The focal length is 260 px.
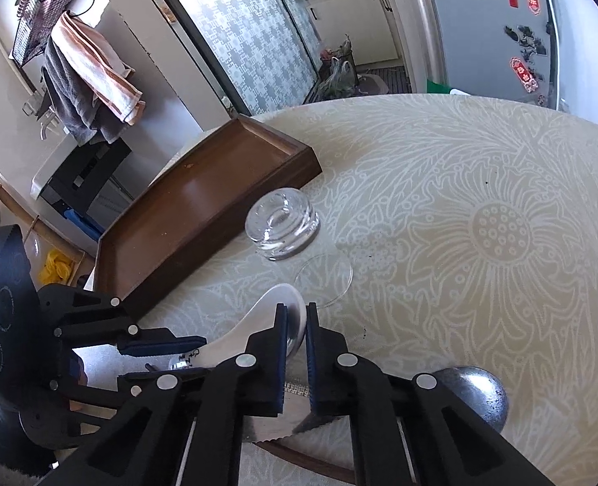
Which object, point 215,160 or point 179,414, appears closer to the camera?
point 179,414

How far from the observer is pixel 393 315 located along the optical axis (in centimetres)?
13.3

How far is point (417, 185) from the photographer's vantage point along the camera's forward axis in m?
0.176

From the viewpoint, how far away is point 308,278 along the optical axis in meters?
0.169

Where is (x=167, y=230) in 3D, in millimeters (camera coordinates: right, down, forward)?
(-144, -14, 256)

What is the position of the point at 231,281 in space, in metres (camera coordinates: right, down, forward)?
(-0.052, 0.030, 0.192)

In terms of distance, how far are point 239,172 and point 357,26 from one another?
6.315 feet

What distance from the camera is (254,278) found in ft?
0.610

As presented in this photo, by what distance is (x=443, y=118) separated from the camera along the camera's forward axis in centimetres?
20.8

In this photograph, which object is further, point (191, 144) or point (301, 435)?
point (191, 144)

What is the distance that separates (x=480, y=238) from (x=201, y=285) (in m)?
0.212

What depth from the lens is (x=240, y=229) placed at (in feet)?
0.711

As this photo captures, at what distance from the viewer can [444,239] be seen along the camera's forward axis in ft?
0.475

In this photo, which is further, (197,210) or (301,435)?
(197,210)

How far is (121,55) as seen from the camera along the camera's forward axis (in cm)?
42.8

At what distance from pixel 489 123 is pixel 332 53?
1.720 m

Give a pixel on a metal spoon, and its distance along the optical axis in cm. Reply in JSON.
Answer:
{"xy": [477, 393], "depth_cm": 7.7}

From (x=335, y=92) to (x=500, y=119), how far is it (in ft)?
4.991
